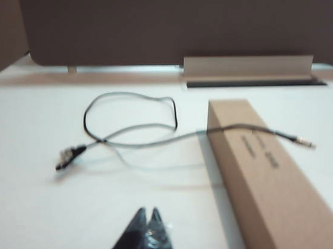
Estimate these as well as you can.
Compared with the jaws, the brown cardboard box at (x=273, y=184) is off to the right.
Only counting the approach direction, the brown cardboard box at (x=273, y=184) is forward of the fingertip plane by 137 millimeters.
